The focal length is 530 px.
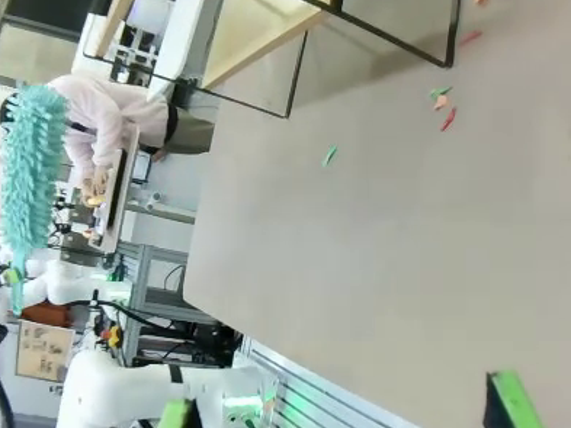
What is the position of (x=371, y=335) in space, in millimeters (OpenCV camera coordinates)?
(96, 138, 573)

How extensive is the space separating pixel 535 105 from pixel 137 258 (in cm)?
225.6

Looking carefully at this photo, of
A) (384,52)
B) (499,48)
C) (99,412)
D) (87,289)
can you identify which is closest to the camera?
(499,48)

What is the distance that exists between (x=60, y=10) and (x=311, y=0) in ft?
20.285

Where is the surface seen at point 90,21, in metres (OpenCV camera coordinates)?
(-1.983, -1.947, 4.803)

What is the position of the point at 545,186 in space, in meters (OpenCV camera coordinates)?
(0.217, -0.025, 0.401)

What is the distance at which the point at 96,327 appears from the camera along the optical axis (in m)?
2.685

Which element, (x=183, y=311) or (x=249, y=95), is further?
(x=183, y=311)

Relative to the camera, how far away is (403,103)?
610mm

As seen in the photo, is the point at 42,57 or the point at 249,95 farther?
the point at 42,57

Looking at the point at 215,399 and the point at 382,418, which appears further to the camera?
the point at 215,399

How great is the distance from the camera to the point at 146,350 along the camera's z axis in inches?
103.63

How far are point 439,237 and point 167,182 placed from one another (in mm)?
2822

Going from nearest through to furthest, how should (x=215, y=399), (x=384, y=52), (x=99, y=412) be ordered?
1. (x=384, y=52)
2. (x=99, y=412)
3. (x=215, y=399)

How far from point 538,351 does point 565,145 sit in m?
0.172

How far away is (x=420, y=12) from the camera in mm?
612

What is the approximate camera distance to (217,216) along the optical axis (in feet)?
3.659

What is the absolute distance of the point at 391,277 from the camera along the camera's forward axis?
563 millimetres

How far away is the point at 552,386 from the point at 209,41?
1.739 m

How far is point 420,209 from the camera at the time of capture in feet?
1.776

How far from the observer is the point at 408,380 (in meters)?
0.501

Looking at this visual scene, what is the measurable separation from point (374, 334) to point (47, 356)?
3081mm

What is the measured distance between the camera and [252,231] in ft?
3.060
